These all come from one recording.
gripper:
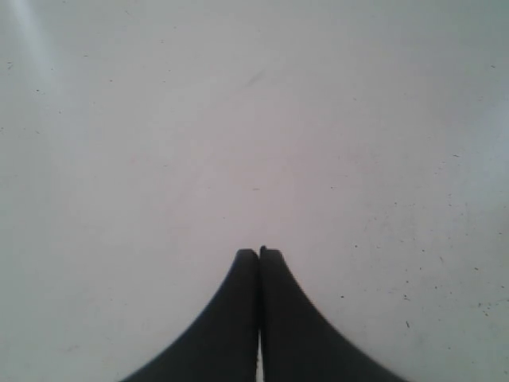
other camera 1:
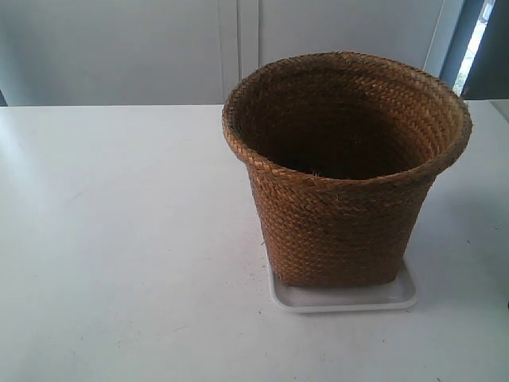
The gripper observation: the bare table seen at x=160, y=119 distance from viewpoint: 37 cm
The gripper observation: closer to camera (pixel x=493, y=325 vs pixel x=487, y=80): pixel x=493, y=325
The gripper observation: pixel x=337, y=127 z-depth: 37 cm
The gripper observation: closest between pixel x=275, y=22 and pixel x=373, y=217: pixel x=373, y=217
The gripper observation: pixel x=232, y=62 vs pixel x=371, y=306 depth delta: 21 cm
